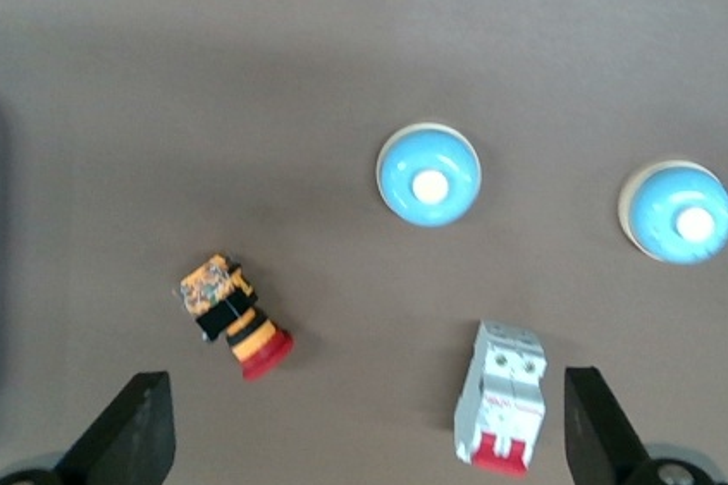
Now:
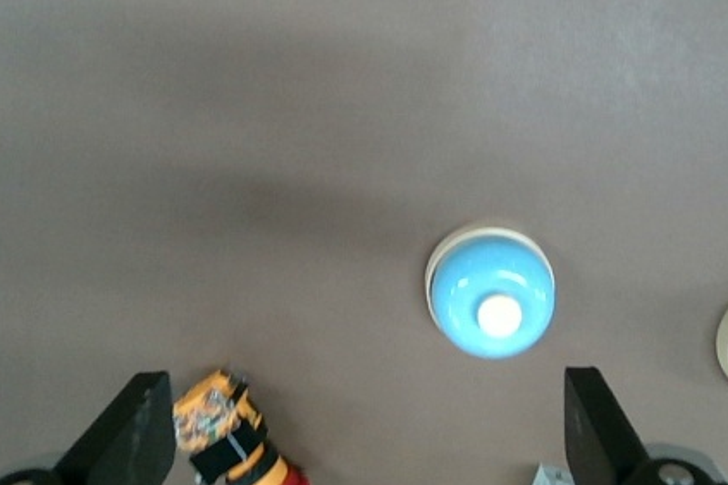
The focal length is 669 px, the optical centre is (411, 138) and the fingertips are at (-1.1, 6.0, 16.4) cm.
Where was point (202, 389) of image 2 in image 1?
[203, 265]
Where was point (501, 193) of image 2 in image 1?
[434, 96]
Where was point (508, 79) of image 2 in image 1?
[433, 3]
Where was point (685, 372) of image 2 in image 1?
[593, 235]
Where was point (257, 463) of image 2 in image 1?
[250, 322]
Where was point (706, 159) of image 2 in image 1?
[598, 59]
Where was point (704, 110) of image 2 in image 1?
[594, 19]
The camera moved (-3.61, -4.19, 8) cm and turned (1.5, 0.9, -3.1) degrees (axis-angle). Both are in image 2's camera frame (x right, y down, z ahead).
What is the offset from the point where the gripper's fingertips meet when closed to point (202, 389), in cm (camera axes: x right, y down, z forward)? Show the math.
In image 1: (203, 265)
Lens distortion: small
Without the rotation = (203, 265) rotated by (-1.5, -0.9, 3.1) degrees = (183, 272)
Disparity in y = 272 - 389 = -117 px
Pixels from centre = 272 - 138 = 134 px
Depth = (focal length * move down - pixels from centre * move ahead) / disparity = (669 * (-4.19) - 134 * 8) / (-117) = (-2803.11 - 1072) / (-117) = -3875.11 / (-117) = 33.1 cm
Right of the camera ≈ -10.5 cm
Down from the camera ≈ 12.5 cm
Offset = (right, down, depth) - fingertips = (-10.5, 12.5, 33.1) - (-1.1, 6.0, 16.4) = (-9.4, 6.5, 16.7) cm
Between the fingers? no
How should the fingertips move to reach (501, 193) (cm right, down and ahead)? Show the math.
In image 1: (434, 96)
Lens distortion: small
Without the rotation = (434, 96) rotated by (-1.5, -0.9, 3.1) degrees = (425, 115)
Disparity in y = 115 - 193 = -78 px
Pixels from centre = 115 - 138 = -23 px
Depth = (focal length * move down - pixels from centre * move ahead) / disparity = (669 * (-4.19) - (-23) * 8) / (-78) = (-2803.11 - (-184)) / (-78) = -2619.11 / (-78) = 33.6 cm
Right of the camera = (x - centre x) * depth / focal length = (501 - 411) * 33.6 / 669 = 4.5 cm
Down from the camera = (y - centre y) * depth / focal length = (193 - 138) * 33.6 / 669 = 2.8 cm
Offset = (right, down, depth) - fingertips = (4.5, 2.8, 33.6) - (-1.1, 6.0, 16.4) = (5.6, -3.2, 17.2) cm
Between the fingers? no
